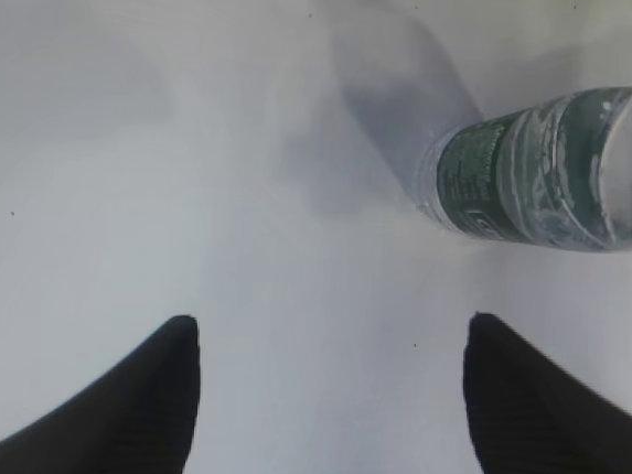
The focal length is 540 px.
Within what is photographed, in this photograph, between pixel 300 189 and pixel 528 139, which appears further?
pixel 300 189

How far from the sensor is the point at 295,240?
267 mm

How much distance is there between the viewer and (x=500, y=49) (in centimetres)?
28.4

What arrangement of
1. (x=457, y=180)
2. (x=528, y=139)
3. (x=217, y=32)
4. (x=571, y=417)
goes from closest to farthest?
(x=571, y=417) < (x=528, y=139) < (x=457, y=180) < (x=217, y=32)

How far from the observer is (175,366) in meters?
0.103

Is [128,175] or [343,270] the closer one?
[128,175]

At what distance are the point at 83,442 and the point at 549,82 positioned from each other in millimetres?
290

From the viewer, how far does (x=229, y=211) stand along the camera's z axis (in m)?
0.260

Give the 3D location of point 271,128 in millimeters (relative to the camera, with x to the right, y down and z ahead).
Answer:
(-21, -53, 261)

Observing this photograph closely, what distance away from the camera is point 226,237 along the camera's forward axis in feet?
0.853

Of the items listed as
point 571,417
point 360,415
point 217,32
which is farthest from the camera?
point 360,415

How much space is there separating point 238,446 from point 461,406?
117mm

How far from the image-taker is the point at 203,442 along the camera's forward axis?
0.866 feet

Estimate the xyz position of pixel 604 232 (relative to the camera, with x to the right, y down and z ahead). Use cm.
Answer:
(9.1, -0.2, 17.1)

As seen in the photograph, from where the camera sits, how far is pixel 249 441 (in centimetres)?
26.9

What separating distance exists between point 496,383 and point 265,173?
180 mm

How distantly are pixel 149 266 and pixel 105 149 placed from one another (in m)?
0.057

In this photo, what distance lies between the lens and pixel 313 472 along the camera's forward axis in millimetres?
277

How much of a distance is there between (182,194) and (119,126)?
0.135ft

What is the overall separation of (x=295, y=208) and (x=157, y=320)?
0.272ft

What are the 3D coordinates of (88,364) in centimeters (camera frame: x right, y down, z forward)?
(-10.2, 5.7, 25.1)

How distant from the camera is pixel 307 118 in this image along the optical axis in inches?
10.42

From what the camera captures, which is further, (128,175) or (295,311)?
(295,311)
